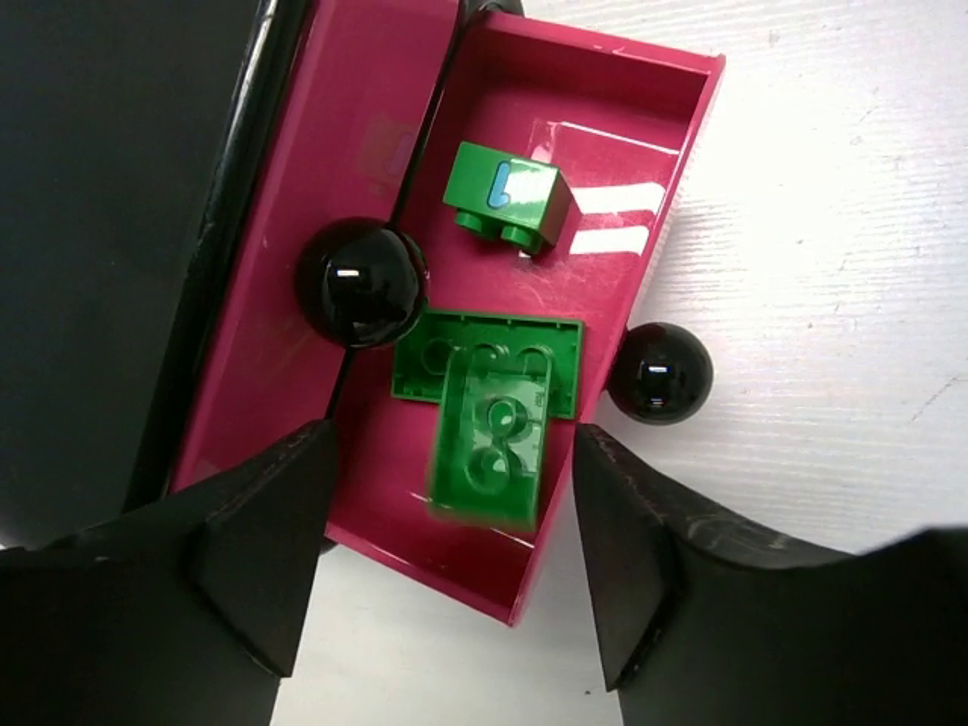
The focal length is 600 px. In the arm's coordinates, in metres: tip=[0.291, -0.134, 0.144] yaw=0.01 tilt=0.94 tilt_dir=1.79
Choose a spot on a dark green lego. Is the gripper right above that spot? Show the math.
Dark green lego: pixel (486, 475)
Going straight down, the gripper lands at: (490, 425)
Error right in the image ≈ 0.000 m
Error up in the image ≈ -0.015 m
Image right, in the arm's axes = (cos(yaw), sin(yaw)) = (cos(0.01), sin(0.01)) = (1.000, 0.010)
Image up, in the arm's axes = (-sin(yaw), cos(yaw)) = (-0.010, 1.000)
Move = error right × image right + error up × image up = 0.000 × (1.000, 0.010) + (-0.015) × (-0.010, 1.000) = (0.000, -0.015) m
New position = tip + move = (0.291, -0.134) + (0.000, -0.015) = (0.291, -0.149) m
Distance to move = √(0.000² + (-0.015)²) = 0.015 m
Lined up (within 0.02 m)? 0.015 < 0.02, so yes
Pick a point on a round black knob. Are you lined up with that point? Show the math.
Round black knob: pixel (660, 381)
Going straight down, the gripper lands at: (490, 425)
Error right in the image ≈ 0.051 m
Error up in the image ≈ 0.013 m
Image right, in the arm's axes = (cos(yaw), sin(yaw)) = (cos(0.01), sin(0.01)) = (1.000, 0.010)
Image up, in the arm's axes = (-sin(yaw), cos(yaw)) = (-0.010, 1.000)
Move = error right × image right + error up × image up = 0.051 × (1.000, 0.010) + 0.013 × (-0.010, 1.000) = (0.051, 0.014) m
New position = tip + move = (0.291, -0.134) + (0.051, 0.014) = (0.342, -0.120) m
Distance to move = √(0.051² + 0.014²) = 0.053 m
Lined up (within 0.02 m)? 0.053 ≥ 0.02, so no
